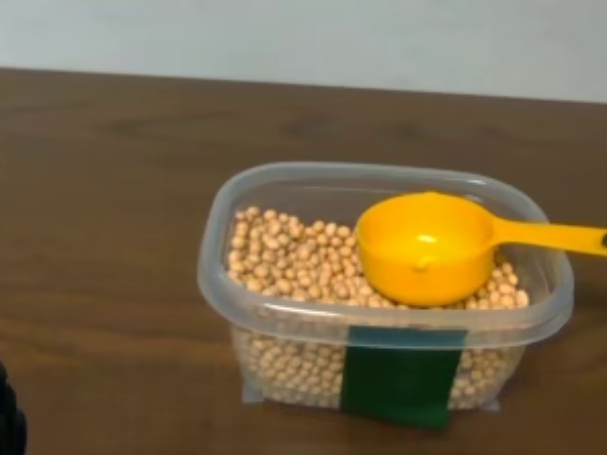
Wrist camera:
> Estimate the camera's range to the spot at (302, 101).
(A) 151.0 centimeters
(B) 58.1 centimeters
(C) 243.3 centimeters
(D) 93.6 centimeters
B
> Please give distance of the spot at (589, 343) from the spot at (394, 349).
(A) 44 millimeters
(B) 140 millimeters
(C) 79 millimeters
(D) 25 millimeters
B
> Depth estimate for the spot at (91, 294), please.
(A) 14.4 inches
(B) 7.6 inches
A
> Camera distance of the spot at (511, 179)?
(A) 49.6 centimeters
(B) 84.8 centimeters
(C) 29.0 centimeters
A
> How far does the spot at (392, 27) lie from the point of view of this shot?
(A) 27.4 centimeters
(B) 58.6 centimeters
B
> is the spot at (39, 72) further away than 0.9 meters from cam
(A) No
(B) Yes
A
